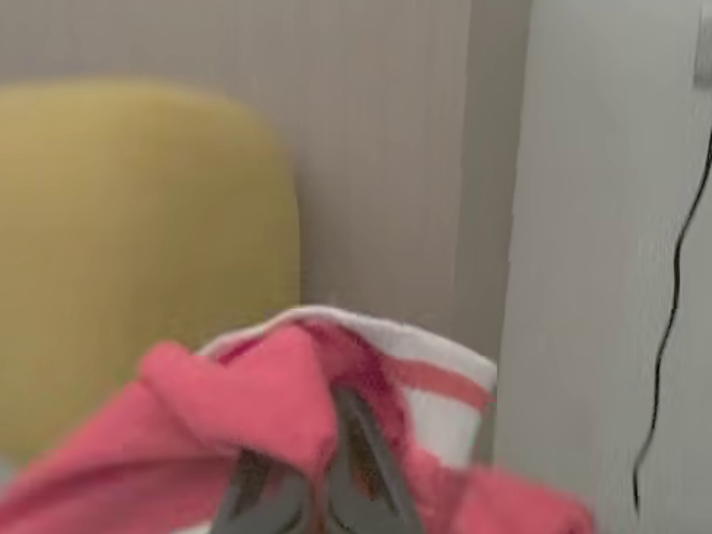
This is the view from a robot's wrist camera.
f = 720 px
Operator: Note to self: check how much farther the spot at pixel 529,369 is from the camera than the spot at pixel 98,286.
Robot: approx. 44.7 cm
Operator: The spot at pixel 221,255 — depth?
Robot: approx. 71.7 cm
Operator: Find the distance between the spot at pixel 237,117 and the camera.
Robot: approx. 77.5 cm
